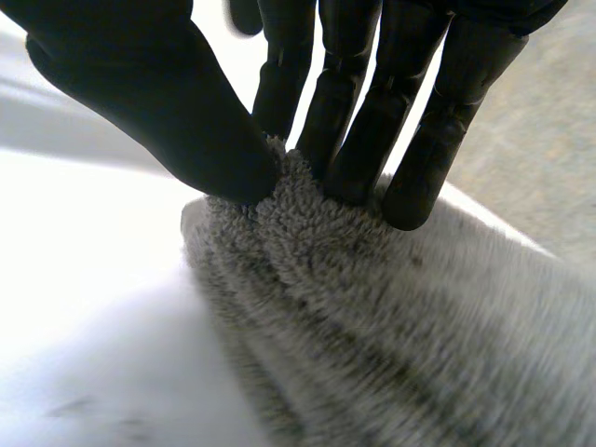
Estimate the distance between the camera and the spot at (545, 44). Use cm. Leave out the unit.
99.6

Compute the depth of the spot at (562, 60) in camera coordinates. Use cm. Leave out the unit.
94.3

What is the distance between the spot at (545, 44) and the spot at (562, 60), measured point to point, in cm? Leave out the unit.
8.6

